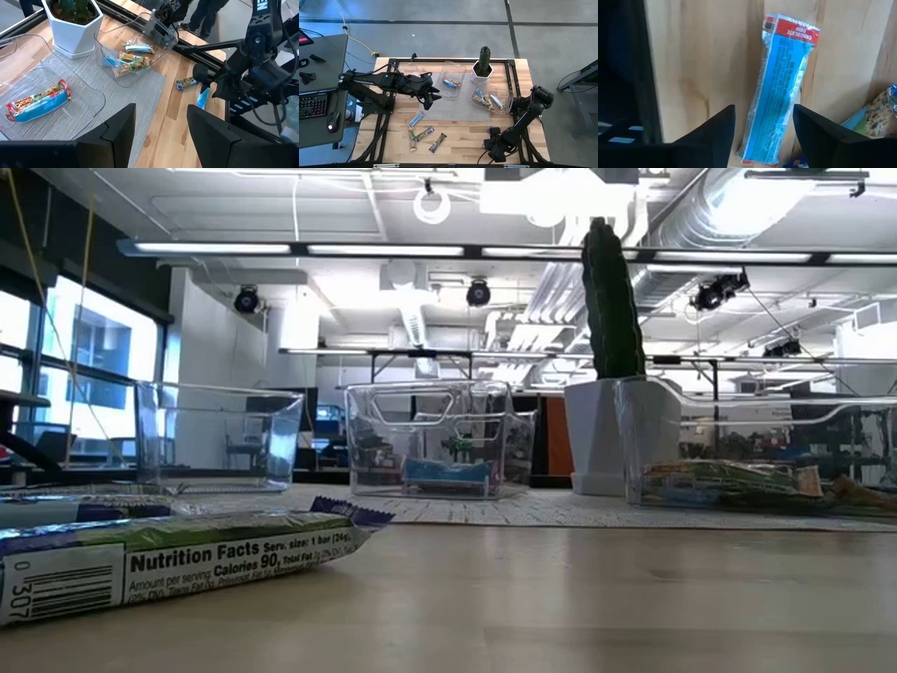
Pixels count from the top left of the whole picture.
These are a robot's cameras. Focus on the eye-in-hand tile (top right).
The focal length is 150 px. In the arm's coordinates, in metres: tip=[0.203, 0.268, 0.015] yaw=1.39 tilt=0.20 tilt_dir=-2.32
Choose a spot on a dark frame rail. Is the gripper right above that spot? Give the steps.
Dark frame rail: pixel (644, 75)
Where the gripper would land: (766, 106)
Gap right in the picture ≈ -0.117 m
Gap up in the picture ≈ 0.018 m
Picture right, in the arm's axes = (cos(yaw), sin(yaw)) = (cos(1.39), sin(1.39)) = (0.180, 0.984)
Picture up, in the arm's axes = (-sin(yaw), cos(yaw)) = (-0.984, 0.180)
Move = gap right · picture right + gap up · picture up = -0.117 · (0.180, 0.984) + 0.018 · (-0.984, 0.180) = (-0.039, -0.112) m
Target = tip + move = (0.203, 0.268) + (-0.039, -0.112) = (0.164, 0.156) m
Length of the move = √((-0.039)² + (-0.112)²) = 0.119 m
Lined up (within 0.02 m)? 0.119 ≥ 0.02, so no
